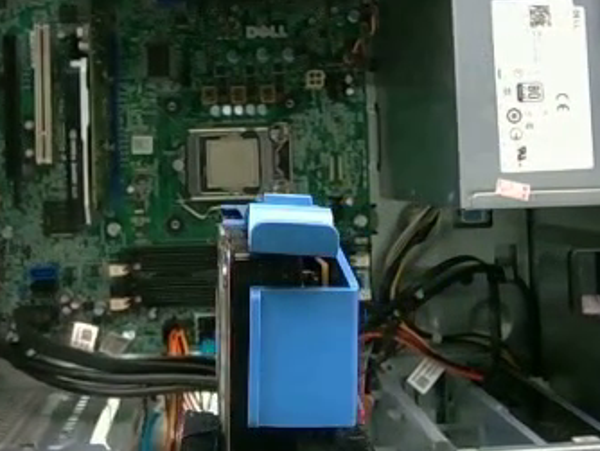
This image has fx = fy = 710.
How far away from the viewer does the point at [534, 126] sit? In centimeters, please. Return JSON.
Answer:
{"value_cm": 32.4}
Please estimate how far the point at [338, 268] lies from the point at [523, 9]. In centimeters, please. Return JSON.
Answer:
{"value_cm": 23.1}
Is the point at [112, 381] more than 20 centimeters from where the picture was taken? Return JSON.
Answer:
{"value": true}
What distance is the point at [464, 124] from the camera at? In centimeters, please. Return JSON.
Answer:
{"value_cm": 32.0}
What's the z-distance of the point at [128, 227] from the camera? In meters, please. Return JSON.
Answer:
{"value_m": 0.440}
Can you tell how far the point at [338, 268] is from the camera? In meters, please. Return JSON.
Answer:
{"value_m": 0.138}
